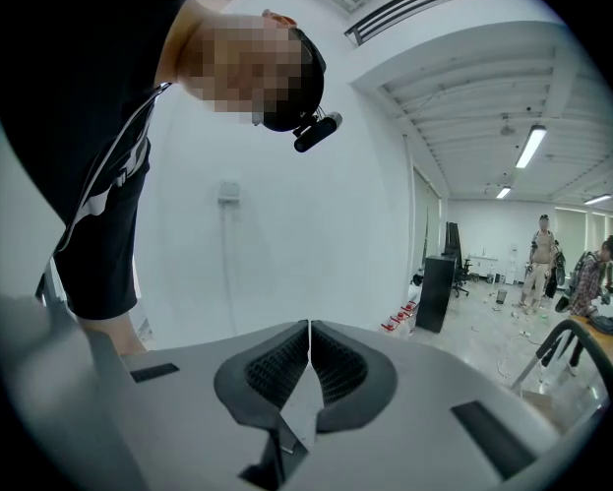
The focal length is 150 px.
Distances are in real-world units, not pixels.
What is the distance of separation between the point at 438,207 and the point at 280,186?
495.9 cm

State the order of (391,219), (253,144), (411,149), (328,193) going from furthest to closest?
(411,149), (391,219), (328,193), (253,144)

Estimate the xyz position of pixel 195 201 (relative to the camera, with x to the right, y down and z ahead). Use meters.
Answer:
(-0.419, -0.168, 0.474)

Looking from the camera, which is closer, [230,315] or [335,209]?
[230,315]

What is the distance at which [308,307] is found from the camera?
2.659 ft

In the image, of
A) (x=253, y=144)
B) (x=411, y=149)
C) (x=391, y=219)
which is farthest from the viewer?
(x=411, y=149)

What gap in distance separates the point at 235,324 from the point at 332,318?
0.616 metres

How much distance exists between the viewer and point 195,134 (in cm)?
43.0

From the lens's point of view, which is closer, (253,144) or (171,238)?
(171,238)

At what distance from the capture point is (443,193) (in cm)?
334.5

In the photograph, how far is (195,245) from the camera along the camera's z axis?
489mm

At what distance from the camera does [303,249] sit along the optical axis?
75.5 cm

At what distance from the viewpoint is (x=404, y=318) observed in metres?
1.286

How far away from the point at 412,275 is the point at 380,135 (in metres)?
2.431

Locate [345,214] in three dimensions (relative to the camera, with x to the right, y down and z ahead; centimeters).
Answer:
(24.8, -19.4, 90.9)

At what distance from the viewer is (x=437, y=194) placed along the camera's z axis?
10.403 ft

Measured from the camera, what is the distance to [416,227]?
2324mm

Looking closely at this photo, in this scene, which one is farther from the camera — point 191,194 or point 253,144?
point 253,144

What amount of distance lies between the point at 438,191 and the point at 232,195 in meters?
4.787

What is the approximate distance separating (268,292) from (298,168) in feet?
2.047

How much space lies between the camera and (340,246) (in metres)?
0.905

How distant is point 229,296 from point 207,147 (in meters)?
0.621

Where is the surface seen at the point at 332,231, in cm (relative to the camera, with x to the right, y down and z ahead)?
(15.0, -8.1, 85.5)
